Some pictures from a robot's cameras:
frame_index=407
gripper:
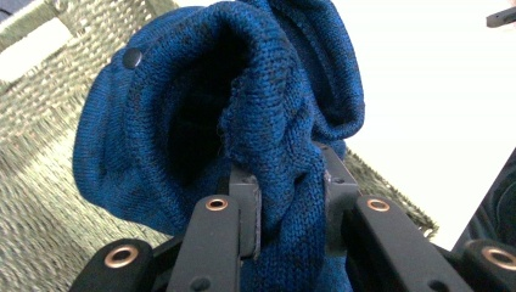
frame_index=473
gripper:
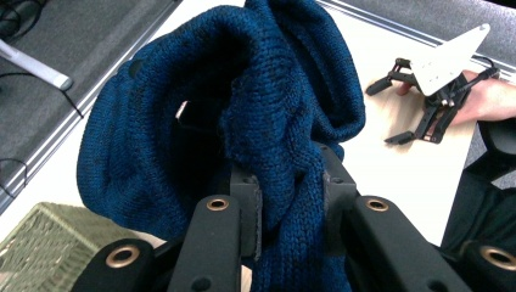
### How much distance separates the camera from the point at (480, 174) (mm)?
~543 mm.

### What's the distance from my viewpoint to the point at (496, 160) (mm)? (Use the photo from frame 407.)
~331 mm.

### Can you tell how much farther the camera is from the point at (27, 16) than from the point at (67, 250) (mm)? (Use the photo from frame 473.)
~1125 mm.

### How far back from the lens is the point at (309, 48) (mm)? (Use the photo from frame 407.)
~110 mm.

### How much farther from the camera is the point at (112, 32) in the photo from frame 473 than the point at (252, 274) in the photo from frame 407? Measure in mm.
1366 mm.

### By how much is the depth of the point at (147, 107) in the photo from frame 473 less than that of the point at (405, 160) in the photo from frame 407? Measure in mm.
243 mm.

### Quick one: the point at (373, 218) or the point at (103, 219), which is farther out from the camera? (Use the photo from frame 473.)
The point at (103, 219).

